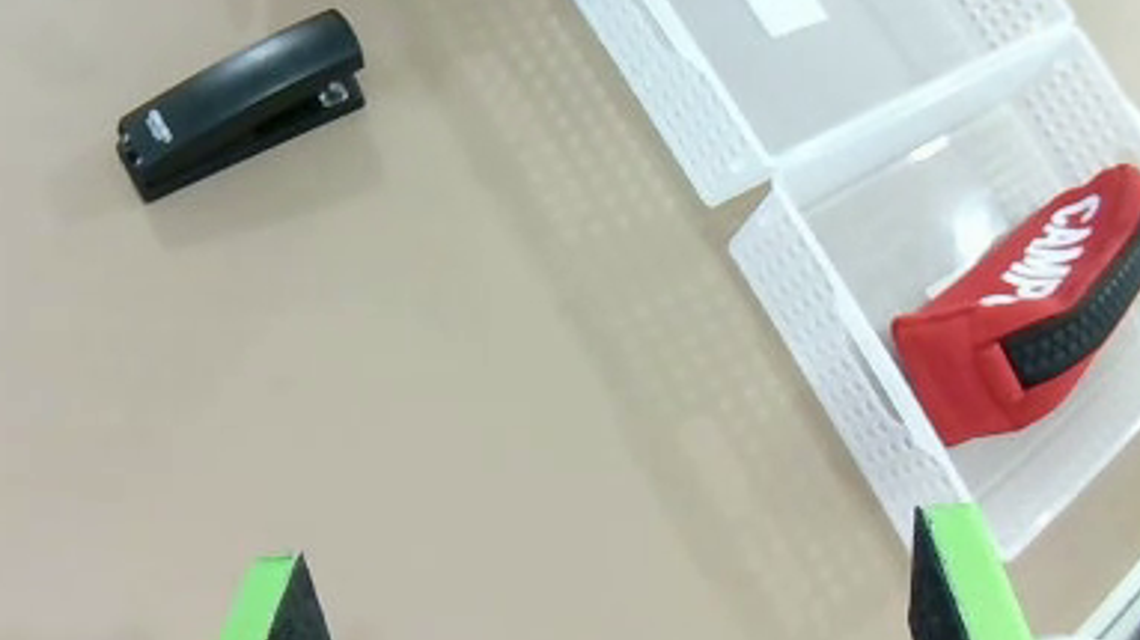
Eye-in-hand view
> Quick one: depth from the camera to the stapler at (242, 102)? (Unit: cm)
About 46.0 cm from the camera.
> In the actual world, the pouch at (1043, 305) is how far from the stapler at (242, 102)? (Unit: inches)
They're about 15.3 in apart.
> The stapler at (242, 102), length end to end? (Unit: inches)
That's around 4.6 in.
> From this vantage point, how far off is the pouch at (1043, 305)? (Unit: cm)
I'd estimate 48.6 cm.
